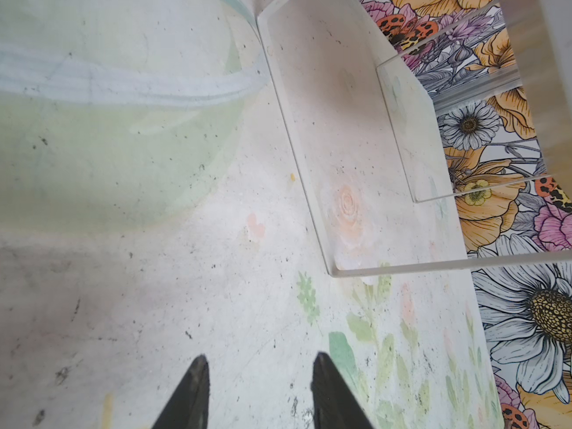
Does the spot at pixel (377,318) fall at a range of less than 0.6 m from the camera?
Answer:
yep
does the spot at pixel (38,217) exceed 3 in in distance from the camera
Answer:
yep
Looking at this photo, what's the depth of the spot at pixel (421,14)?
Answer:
~54.8 cm
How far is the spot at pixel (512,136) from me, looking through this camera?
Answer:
~75.7 cm
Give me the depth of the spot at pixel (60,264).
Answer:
~10.2 cm
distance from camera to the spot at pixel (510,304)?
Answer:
~74.0 cm
